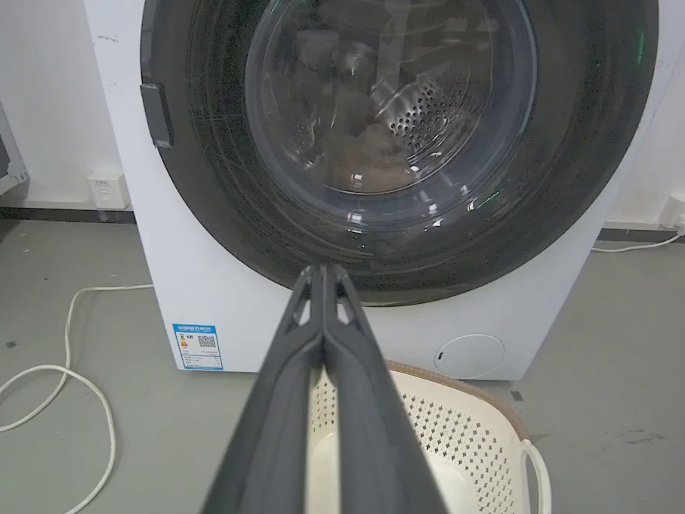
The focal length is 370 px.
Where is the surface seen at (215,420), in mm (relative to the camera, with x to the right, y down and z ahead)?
(-210, 271, 600)

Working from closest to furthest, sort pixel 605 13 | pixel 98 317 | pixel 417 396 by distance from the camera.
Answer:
pixel 605 13 → pixel 417 396 → pixel 98 317

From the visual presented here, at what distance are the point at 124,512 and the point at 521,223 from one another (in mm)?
637

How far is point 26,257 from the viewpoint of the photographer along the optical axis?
0.947m

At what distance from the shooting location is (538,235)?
1.424ft

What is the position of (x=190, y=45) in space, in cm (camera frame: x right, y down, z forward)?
(-14.7, -20.4, 34.3)

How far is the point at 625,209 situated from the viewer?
3.571ft

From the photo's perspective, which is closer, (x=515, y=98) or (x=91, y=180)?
(x=515, y=98)

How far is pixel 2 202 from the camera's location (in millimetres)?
1058

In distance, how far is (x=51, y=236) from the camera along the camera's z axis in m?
1.033

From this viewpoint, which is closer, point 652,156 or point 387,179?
point 387,179

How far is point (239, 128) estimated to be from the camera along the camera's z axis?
40.8cm

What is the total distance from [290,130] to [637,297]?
0.971 meters

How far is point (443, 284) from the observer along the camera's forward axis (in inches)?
18.80

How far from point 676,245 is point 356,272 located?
4.032 feet

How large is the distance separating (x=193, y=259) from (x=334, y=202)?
211 mm

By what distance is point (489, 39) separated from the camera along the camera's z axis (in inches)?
15.15

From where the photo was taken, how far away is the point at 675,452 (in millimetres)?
599

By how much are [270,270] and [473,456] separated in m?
0.390

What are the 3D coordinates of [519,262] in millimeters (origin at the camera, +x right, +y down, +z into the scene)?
(215, 7, 457)

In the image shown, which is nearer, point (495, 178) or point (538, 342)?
point (495, 178)

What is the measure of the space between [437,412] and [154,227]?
47.0cm

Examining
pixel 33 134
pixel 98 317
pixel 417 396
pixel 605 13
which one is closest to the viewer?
pixel 605 13
